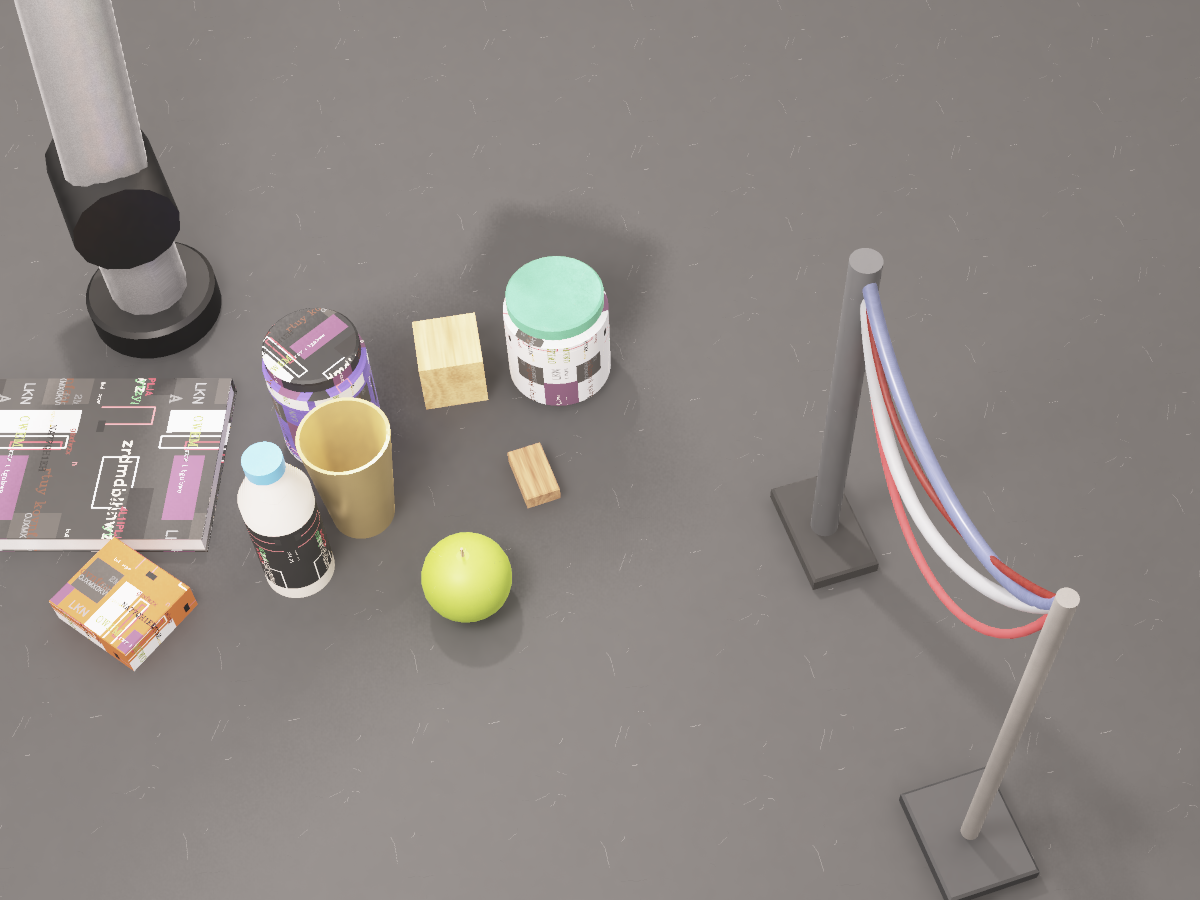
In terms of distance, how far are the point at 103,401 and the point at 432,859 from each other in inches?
19.70

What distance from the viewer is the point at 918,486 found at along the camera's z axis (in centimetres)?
133.9

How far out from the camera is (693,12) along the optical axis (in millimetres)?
1675

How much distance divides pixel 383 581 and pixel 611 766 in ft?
0.794

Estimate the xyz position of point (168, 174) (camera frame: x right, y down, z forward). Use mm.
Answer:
(-414, -264, 1565)

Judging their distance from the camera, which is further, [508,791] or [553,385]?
[553,385]

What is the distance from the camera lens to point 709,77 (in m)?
1.620

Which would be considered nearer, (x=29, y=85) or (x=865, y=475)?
(x=865, y=475)

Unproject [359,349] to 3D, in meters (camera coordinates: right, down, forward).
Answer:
(-0.190, -0.079, 1.290)

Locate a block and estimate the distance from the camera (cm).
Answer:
(534, 475), 133.8 cm

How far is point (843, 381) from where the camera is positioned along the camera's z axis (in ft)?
3.711

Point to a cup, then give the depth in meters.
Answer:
(349, 447), 1.311 meters

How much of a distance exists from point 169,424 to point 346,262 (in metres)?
0.234

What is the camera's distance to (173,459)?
4.433 ft

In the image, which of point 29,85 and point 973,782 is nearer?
point 973,782

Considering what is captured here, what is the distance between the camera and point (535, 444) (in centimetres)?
135.6

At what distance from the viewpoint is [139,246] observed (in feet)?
4.384

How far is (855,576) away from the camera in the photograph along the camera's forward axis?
1.289m

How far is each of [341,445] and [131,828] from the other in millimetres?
331
